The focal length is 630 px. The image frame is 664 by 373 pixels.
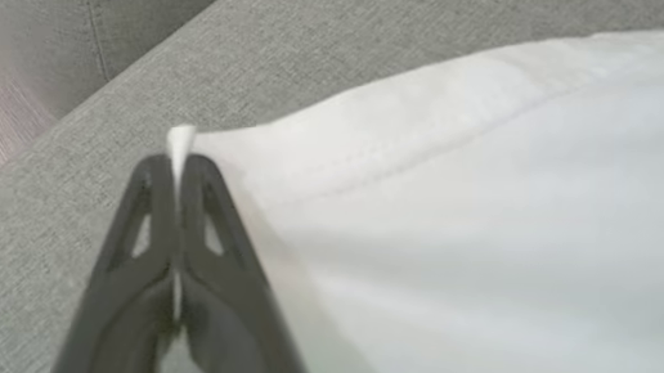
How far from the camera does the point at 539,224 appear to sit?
15.9 cm

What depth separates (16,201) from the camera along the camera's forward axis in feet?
0.569

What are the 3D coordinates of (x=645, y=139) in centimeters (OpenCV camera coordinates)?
(7.2, -1.2, 16.8)

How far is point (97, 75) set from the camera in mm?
347

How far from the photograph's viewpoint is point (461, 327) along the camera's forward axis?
14.8 cm

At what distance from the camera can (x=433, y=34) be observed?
19.3 centimetres

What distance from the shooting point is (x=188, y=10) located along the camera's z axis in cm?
32.5

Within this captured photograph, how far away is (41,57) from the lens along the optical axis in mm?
347

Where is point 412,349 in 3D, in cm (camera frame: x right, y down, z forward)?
(1.6, 3.4, 14.3)

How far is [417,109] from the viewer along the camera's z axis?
16.8cm

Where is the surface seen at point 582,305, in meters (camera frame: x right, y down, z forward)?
(0.052, 0.025, 0.153)

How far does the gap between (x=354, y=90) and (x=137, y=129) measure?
0.214ft

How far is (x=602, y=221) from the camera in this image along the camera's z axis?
0.161 meters
